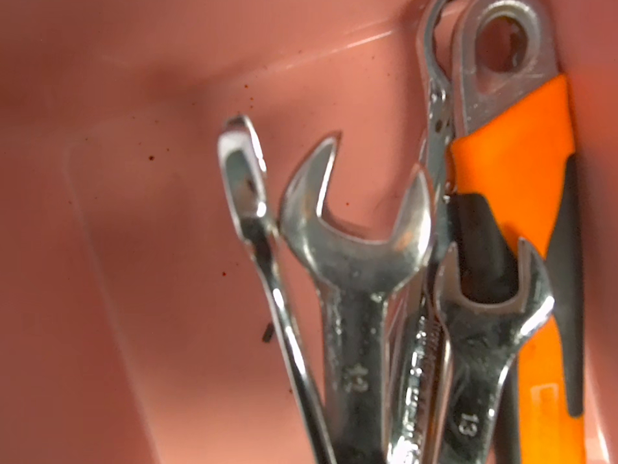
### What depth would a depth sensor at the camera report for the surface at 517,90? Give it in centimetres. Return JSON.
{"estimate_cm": 10.3}

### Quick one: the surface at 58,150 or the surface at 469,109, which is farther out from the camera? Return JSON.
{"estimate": "surface at 58,150"}

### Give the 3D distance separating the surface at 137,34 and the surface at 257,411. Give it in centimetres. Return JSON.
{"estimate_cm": 10.3}

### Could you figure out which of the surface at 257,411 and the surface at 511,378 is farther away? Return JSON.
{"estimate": "surface at 257,411"}

